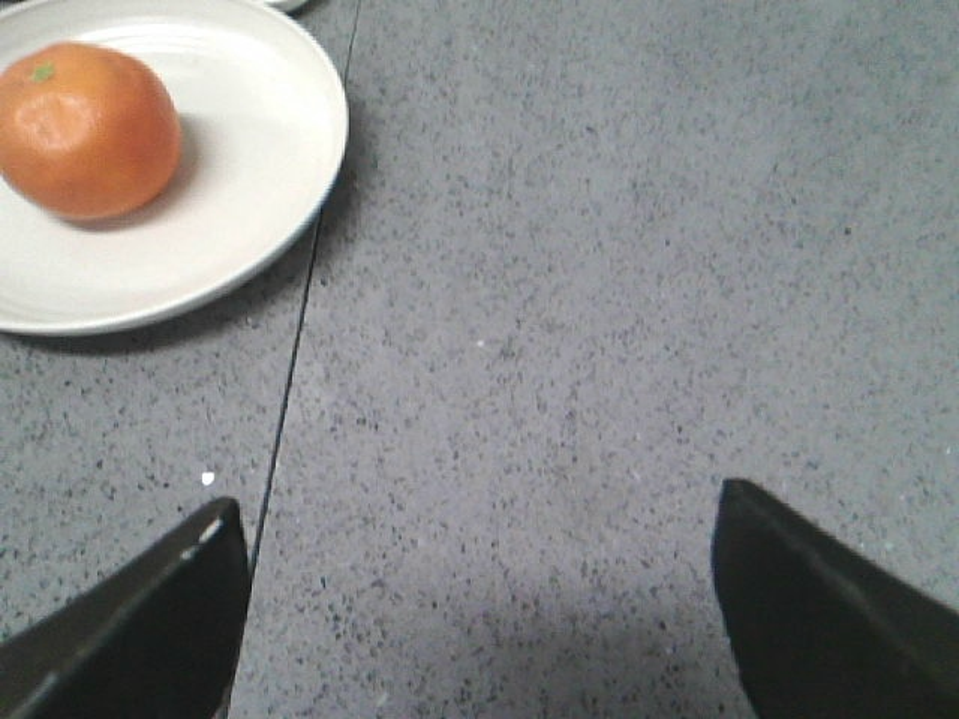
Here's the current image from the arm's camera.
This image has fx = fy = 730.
fingers closest to the orange or the plate near (255, 89)	the orange
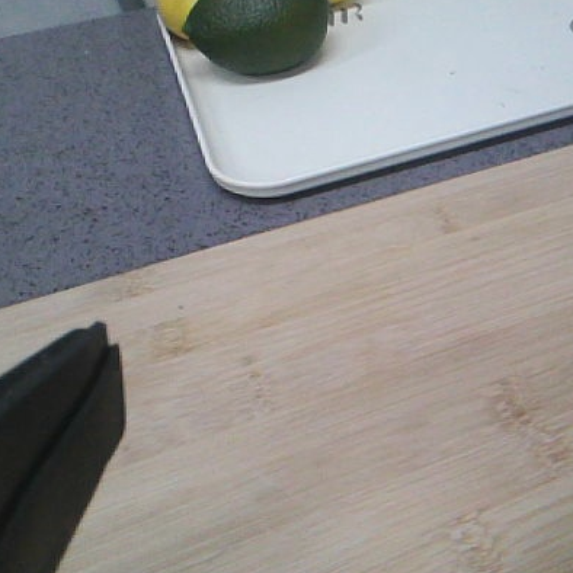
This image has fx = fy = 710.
fingers closest to the tray near (487, 35) or the wooden cutting board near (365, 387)	the wooden cutting board
